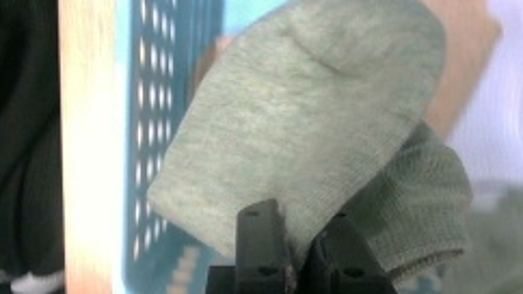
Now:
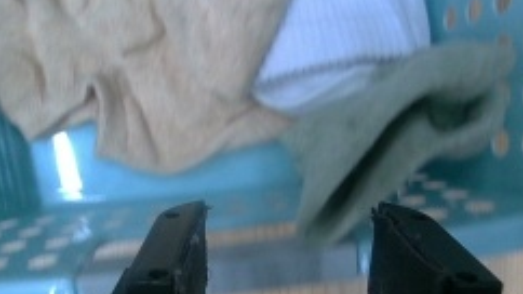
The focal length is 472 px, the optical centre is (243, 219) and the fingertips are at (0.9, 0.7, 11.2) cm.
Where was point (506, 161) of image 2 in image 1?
out of view
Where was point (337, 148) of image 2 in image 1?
[481, 261]
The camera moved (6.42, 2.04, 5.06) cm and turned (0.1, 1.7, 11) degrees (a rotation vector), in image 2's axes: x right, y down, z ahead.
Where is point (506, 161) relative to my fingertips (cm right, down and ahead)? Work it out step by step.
In image 1: out of view, so can't triangulate
Depth ~ 15.2 cm
Right of the camera = (x - centre x) * depth / focal length = (506 - 243) * 15.2 / 472 = 8.5 cm
Down from the camera = (y - centre y) * depth / focal length = (161 - 219) * 15.2 / 472 = -1.9 cm
From the fingertips = (right, down, depth) - fingertips = (8.5, -1.9, 15.2) - (0.9, 0.7, 11.2) = (7.6, -2.6, 4.0) cm
If I closed now, would that point be between the fingertips? no
